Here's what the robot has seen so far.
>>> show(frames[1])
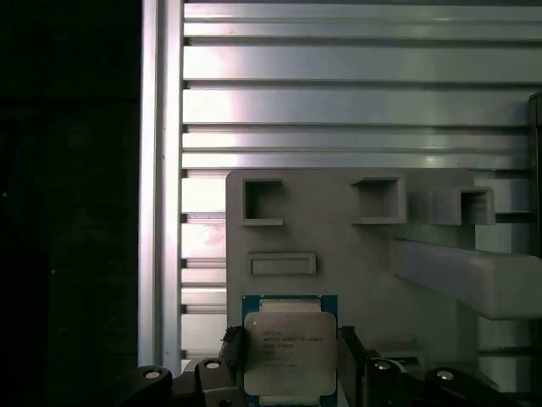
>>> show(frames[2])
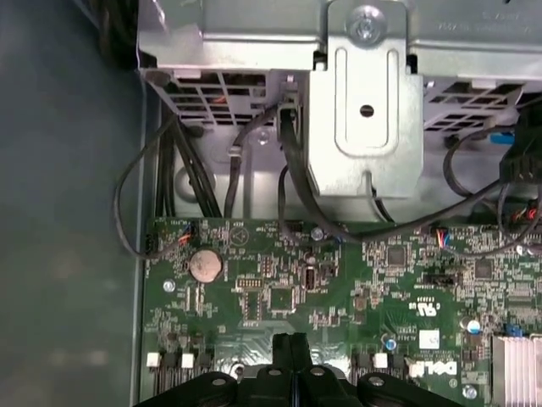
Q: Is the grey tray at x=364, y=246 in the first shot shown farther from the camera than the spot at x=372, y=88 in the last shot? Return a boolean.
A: true
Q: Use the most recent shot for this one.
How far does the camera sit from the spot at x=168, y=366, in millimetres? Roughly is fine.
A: 200 mm
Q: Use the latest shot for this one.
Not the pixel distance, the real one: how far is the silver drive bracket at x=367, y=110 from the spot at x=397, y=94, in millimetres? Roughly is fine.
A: 14 mm
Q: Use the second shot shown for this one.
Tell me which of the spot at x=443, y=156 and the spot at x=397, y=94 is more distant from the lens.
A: the spot at x=443, y=156
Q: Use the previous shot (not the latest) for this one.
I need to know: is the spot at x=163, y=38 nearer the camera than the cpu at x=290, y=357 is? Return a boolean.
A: false
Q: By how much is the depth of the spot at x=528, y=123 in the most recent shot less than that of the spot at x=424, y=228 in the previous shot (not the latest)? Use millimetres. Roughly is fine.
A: 123 mm
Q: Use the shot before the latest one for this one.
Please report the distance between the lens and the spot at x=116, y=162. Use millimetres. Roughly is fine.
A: 1135 mm
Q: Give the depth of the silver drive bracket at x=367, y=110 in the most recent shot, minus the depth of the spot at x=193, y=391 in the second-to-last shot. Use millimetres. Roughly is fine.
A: 40 mm
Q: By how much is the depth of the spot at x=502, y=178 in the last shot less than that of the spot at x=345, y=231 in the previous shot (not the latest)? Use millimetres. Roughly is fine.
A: 112 mm
